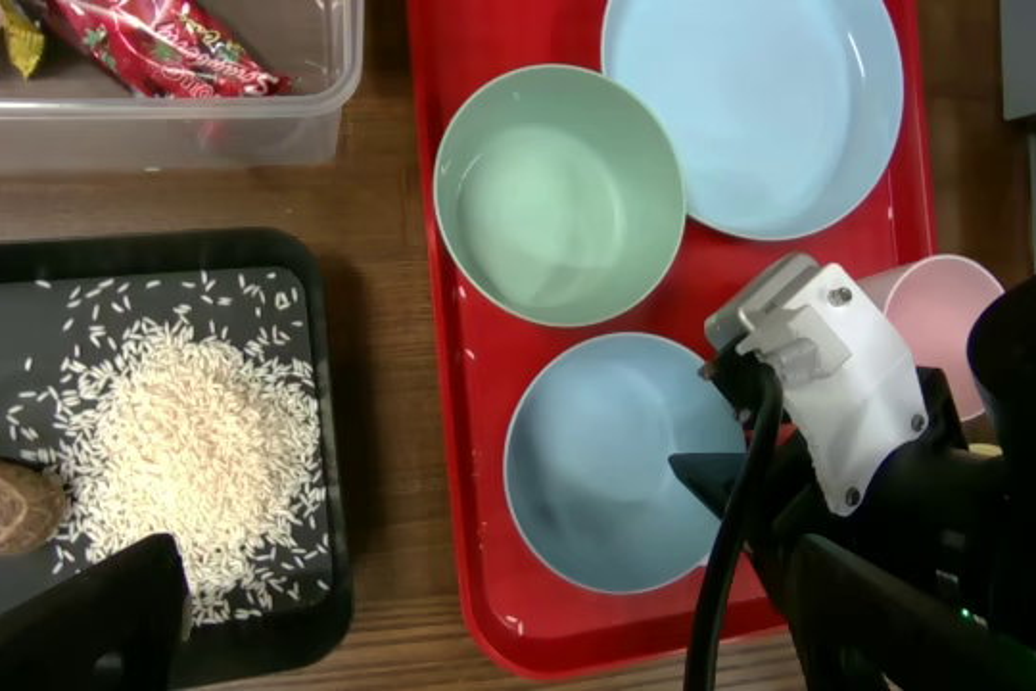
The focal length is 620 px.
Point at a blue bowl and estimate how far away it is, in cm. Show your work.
Location: (618, 409)
Edge pixels: (577, 584), (660, 339)
Span in the image = sqrt((660 - 577)^2 + (584 - 339)^2) = 259 px
True span ≈ 12.8 cm
Depth = focal length * true span / span in the image = 620 * 12.8 / 259 = 30.6 cm
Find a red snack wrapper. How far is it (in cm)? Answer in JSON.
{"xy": [154, 41], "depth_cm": 26.2}
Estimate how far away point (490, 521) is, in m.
0.317
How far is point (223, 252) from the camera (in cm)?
28.0
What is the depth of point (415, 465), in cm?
31.2
